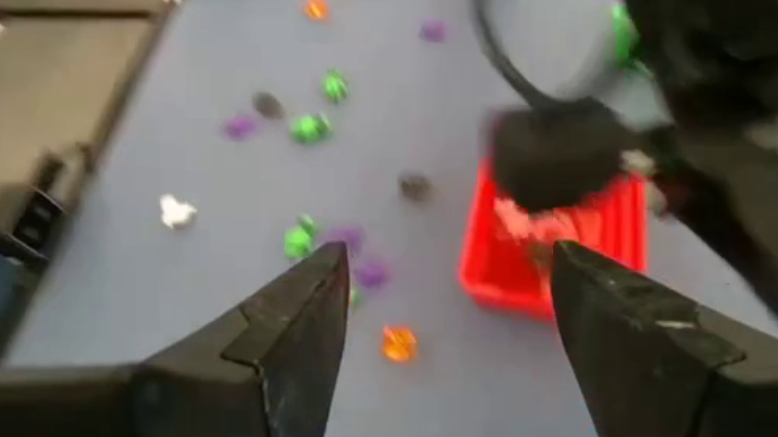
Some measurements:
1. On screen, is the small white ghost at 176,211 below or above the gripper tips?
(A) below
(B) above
B
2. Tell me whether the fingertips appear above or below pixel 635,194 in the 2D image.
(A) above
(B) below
B
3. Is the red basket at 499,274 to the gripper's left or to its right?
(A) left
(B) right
B
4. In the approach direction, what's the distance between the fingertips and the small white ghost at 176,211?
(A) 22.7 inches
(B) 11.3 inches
B
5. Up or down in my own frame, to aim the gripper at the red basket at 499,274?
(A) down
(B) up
A
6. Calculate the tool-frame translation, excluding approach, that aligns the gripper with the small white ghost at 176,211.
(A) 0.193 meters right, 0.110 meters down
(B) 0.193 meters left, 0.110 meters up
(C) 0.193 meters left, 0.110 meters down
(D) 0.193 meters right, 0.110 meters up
C
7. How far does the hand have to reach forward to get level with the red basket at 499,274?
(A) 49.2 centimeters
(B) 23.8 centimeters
B
